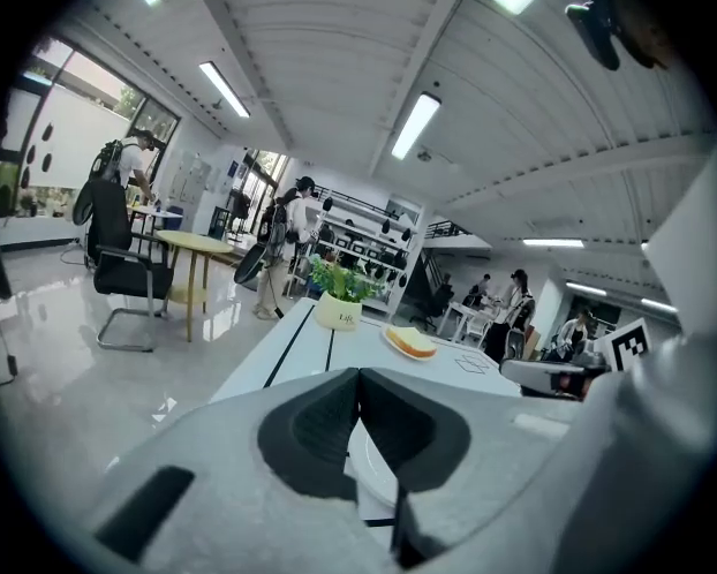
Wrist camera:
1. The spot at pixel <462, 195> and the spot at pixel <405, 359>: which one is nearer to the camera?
spot at pixel <405, 359>
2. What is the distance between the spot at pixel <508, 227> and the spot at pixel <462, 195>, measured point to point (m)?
1.40
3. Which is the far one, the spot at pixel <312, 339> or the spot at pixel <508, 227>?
spot at pixel <508, 227>
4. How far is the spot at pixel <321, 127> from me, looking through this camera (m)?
2.26
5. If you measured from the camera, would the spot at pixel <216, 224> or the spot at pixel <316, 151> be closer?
spot at pixel <316, 151>
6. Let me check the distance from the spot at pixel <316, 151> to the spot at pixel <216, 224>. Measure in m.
3.20
